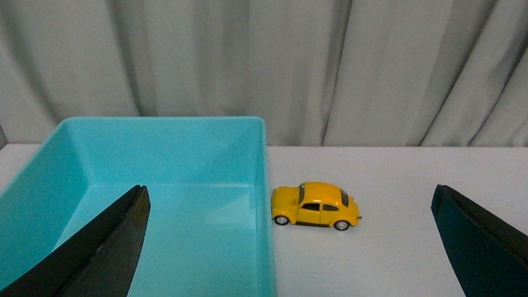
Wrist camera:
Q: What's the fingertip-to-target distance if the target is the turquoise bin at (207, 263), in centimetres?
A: 30.8 cm
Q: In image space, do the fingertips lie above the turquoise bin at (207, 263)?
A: yes
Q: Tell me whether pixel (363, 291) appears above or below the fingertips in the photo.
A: below
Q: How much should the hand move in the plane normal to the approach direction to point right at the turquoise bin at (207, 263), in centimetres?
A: 5.7 cm to the left and 25.3 cm down
